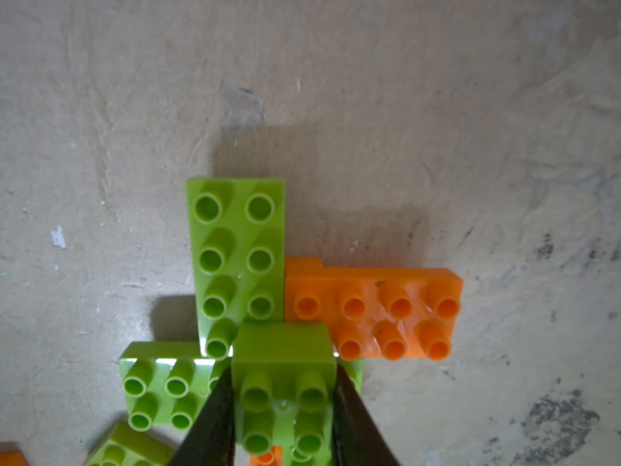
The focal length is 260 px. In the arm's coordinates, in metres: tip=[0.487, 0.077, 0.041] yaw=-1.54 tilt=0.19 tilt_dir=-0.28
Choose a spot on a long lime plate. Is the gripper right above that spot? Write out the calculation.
Long lime plate: pixel (237, 258)
Going straight down, the gripper lands at: (281, 381)
Error right in the image ≈ -0.015 m
Error up in the image ≈ 0.042 m
Image right, in the arm's axes = (cos(yaw), sin(yaw)) = (cos(-1.54), sin(-1.54)) = (0.031, -1.000)
Image up, in the arm's axes = (-sin(yaw), cos(yaw)) = (1.000, 0.031)
Move = error right × image right + error up × image up = -0.015 × (0.031, -1.000) + 0.042 × (1.000, 0.031) = (0.042, 0.016) m
Goal = tip + move = (0.487, 0.077) + (0.042, 0.016) = (0.529, 0.093) m
Distance to move = √(0.042² + 0.016²) = 0.045 m
Lined up (within 0.02 m)? 0.045 ≥ 0.02, so no
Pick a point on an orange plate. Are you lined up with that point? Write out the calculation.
Orange plate: pixel (371, 310)
Going straight down, the gripper lands at: (281, 381)
Error right in the image ≈ 0.033 m
Error up in the image ≈ 0.023 m
Image right, in the arm's axes = (cos(yaw), sin(yaw)) = (cos(-1.54), sin(-1.54)) = (0.031, -1.000)
Image up, in the arm's axes = (-sin(yaw), cos(yaw)) = (1.000, 0.031)
Move = error right × image right + error up × image up = 0.033 × (0.031, -1.000) + 0.023 × (1.000, 0.031) = (0.024, -0.032) m
Goal = tip + move = (0.487, 0.077) + (0.024, -0.032) = (0.511, 0.045) m
Distance to move = √(0.024² + (-0.032)²) = 0.040 m
Lined up (within 0.02 m)? 0.040 ≥ 0.02, so no
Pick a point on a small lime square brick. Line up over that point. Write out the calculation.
Small lime square brick: pixel (283, 387)
Going straight down, the gripper lands at: (281, 381)
Error right in the image ≈ -0.001 m
Error up in the image ≈ 0.010 m (as if seen from straight overhead; perspective puts the point's pixel below the landing spot)
Image right, in the arm's axes = (cos(yaw), sin(yaw)) = (cos(-1.54), sin(-1.54)) = (0.031, -1.000)
Image up, in the arm's axes = (-sin(yaw), cos(yaw)) = (1.000, 0.031)
Move = error right × image right + error up × image up = -0.001 × (0.031, -1.000) + 0.010 × (1.000, 0.031) = (0.010, 0.001) m
Goal = tip + move = (0.487, 0.077) + (0.010, 0.001) = (0.497, 0.078) m
Distance to move = √(0.010² + 0.001²) = 0.010 m
Lined up already (within 0.02 m)? 0.010 < 0.02, so yes
